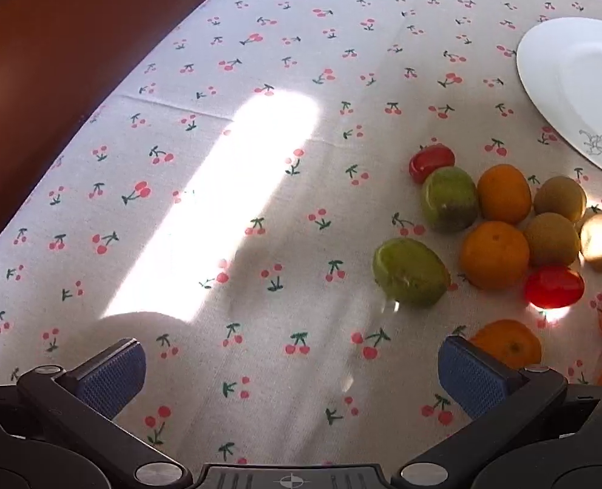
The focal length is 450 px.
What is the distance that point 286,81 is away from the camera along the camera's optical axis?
11.58 inches

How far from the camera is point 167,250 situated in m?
0.233

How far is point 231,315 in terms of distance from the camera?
0.211m

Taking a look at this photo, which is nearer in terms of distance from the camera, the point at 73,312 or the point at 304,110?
the point at 73,312

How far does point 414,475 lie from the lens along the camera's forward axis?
62mm

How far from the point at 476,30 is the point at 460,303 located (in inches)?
9.47

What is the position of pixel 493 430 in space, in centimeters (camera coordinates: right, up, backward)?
(3.5, -3.4, -7.3)

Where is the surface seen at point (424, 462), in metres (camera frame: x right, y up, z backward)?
(0.020, -0.035, -0.065)

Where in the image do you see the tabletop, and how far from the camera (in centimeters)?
(231, 202), 24.6 centimeters

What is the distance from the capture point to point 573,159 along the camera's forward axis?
0.240 m

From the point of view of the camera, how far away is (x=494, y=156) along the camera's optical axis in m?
0.246

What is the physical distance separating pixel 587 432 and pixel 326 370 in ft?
0.450

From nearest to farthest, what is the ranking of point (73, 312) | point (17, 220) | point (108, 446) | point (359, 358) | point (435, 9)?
point (108, 446) → point (359, 358) → point (73, 312) → point (17, 220) → point (435, 9)

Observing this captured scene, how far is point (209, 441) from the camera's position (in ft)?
0.591

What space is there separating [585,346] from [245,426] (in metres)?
0.162

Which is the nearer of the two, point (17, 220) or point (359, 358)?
point (359, 358)

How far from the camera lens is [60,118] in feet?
0.940

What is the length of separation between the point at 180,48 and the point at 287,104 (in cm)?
11.6
